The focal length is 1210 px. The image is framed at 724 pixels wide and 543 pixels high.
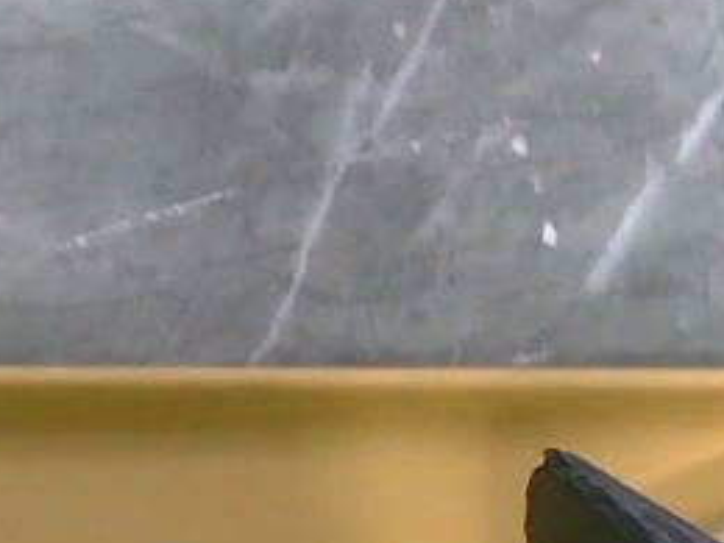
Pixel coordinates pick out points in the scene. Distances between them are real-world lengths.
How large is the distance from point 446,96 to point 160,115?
0.154 feet

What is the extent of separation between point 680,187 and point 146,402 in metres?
0.096

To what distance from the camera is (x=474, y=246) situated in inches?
7.55

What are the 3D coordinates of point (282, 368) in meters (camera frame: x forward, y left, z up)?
(0.166, 0.011, -0.014)

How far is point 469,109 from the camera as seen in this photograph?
0.201 meters

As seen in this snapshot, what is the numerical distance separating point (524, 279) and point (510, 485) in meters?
0.034

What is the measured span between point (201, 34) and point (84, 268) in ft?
0.147

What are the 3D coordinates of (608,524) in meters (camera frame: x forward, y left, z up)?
(0.119, -0.024, -0.025)

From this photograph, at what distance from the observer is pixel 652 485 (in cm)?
17.9

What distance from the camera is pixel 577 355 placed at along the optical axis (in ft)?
0.620

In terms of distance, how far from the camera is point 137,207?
0.183m

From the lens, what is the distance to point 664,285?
19.6 cm

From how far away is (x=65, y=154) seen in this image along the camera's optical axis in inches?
7.22

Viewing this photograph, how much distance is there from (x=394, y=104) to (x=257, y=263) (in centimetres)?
3.6

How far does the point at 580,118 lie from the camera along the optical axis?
0.670ft

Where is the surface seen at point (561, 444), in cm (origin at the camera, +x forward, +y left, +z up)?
(17.8, -2.9, -2.5)

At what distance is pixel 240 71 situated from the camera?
19.5cm

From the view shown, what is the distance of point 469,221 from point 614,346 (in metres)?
0.030
